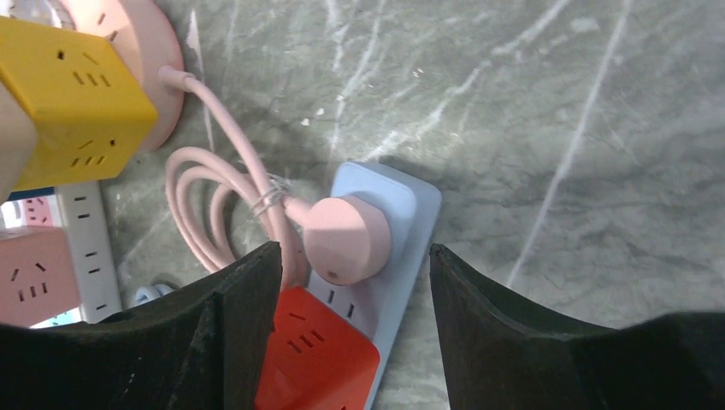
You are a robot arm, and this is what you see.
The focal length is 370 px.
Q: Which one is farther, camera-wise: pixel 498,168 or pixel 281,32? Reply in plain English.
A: For pixel 498,168 versus pixel 281,32, the deeper object is pixel 281,32.
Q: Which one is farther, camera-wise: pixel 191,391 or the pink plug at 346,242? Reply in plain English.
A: For pixel 191,391 versus the pink plug at 346,242, the deeper object is the pink plug at 346,242.
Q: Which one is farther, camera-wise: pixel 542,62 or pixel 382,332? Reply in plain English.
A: For pixel 542,62 versus pixel 382,332, the deeper object is pixel 382,332.
